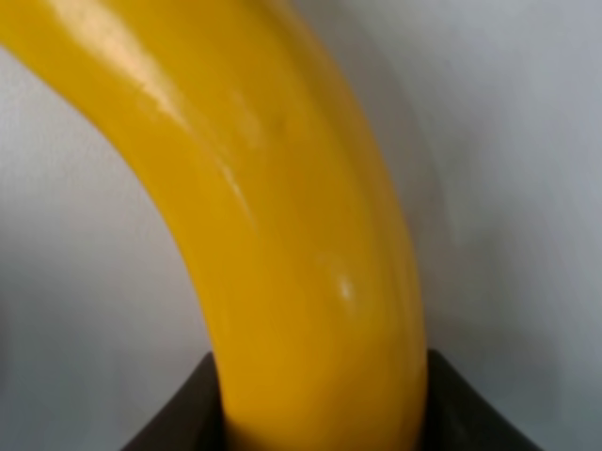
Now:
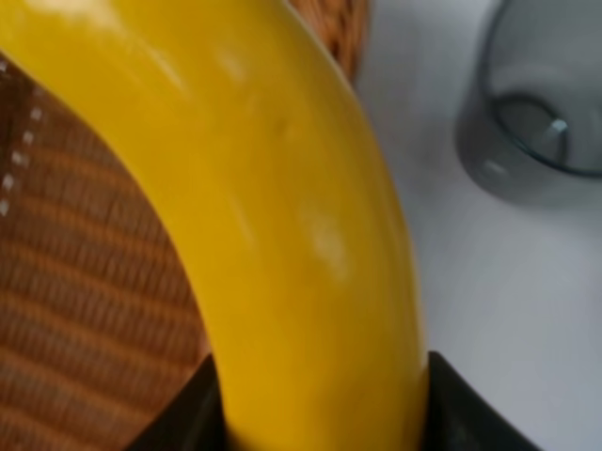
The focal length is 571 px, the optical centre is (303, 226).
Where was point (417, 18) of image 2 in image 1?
out of view
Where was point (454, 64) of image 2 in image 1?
out of view
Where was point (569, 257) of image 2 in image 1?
out of view
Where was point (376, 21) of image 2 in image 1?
out of view
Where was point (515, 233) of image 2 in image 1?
out of view
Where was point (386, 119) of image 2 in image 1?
out of view
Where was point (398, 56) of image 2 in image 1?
out of view
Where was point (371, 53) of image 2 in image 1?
out of view
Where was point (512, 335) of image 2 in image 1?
out of view
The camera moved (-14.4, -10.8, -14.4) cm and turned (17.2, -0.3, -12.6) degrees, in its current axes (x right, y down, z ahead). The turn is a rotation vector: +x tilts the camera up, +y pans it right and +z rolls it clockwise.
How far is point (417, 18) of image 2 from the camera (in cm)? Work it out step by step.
Same point in image 1: out of view, so can't triangulate
Estimated depth ~ 27.6 cm
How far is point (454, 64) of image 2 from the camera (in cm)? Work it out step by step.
Same point in image 1: out of view, so can't triangulate
Estimated depth ~ 27.3 cm
